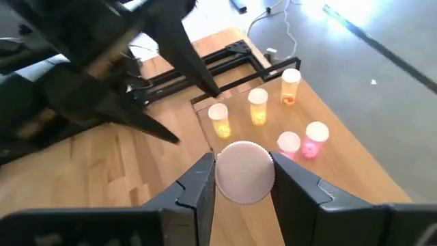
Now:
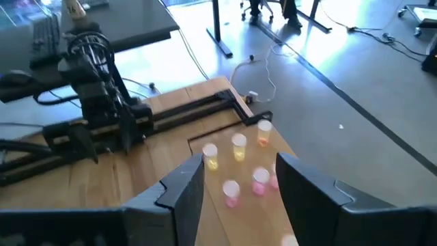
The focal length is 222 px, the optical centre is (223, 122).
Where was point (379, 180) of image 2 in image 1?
[418, 140]
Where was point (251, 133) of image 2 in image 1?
[273, 88]
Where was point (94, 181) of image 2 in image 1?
[96, 154]
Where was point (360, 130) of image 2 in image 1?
[396, 84]
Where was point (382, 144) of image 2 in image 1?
[422, 99]
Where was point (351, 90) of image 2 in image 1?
[386, 39]
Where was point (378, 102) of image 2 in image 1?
[420, 51]
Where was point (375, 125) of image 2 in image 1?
[414, 78]
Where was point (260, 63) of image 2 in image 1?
[278, 16]
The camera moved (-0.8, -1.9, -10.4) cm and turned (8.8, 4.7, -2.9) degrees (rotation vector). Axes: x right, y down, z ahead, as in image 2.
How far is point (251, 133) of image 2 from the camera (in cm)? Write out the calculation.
Same point in image 1: (273, 88)
Lens distortion: small
Corrected for the turn = (273, 88) rotated by (-8.8, -4.7, 2.9) degrees = (254, 125)
Disparity in y = 125 − 133 = -8 px, too small to triangulate
Estimated depth ≈ 50.2 cm
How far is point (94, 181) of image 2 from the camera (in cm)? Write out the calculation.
Same point in image 1: (96, 154)
Lens distortion: small
Corrected for the turn = (96, 154) rotated by (-8.8, -4.7, 2.9) degrees = (63, 185)
Disparity in x = 63 − 94 = -31 px
Pixels from centre = 63 − 223 = -160 px
Depth = (focal length × move right − pixels from centre × move ahead) / disparity = (222 × (-0.8) − (-160) × (-10.4)) / (-31) = (-177.6 − 1664) / (-31) = -1841.6 / (-31) = 59.4 cm
